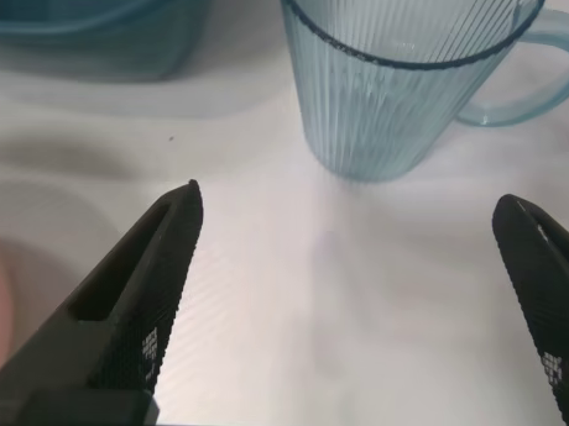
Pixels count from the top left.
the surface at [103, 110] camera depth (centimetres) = 23.6
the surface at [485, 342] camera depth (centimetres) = 18.9
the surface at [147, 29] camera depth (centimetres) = 17.4
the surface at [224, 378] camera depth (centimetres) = 19.0
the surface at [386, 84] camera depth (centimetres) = 11.7
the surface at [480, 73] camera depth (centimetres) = 11.7
